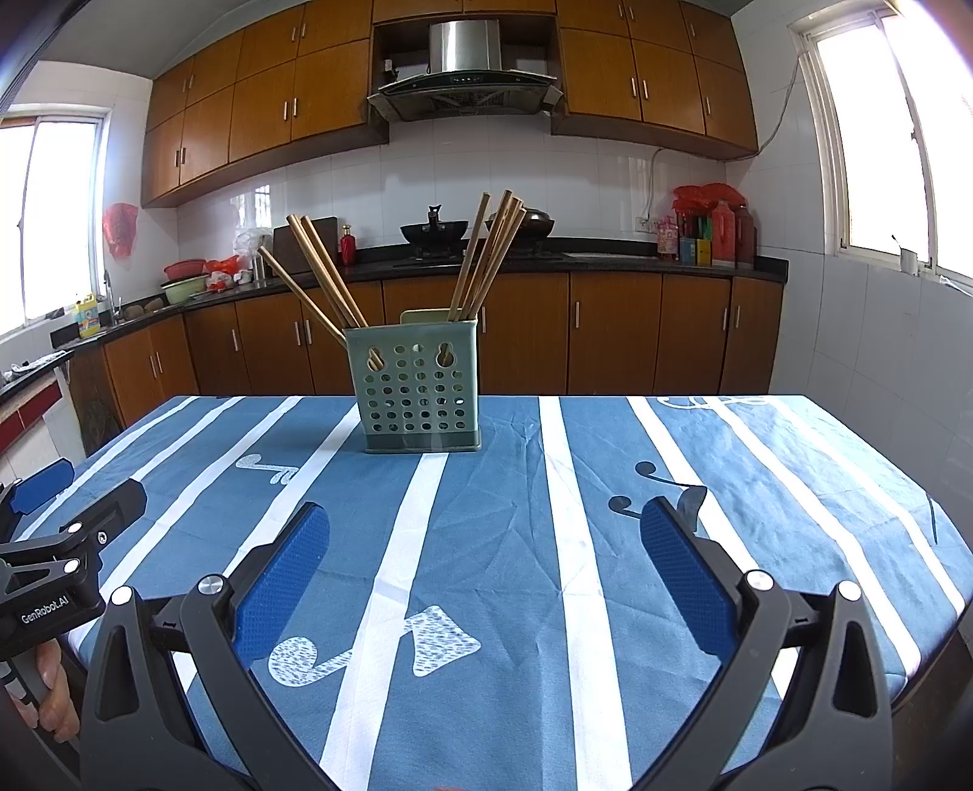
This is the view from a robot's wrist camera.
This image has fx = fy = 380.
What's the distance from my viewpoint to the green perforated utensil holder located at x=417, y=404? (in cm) I'd say 37 cm.
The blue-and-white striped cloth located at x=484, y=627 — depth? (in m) I'd estimate 0.20 m.
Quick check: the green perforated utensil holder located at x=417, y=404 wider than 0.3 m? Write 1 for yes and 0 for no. 0
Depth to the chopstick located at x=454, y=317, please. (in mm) Approximately 336 mm.
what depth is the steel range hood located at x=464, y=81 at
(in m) 1.17 m from the camera.
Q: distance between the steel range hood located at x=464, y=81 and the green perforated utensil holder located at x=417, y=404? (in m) That's roughly 1.55 m.
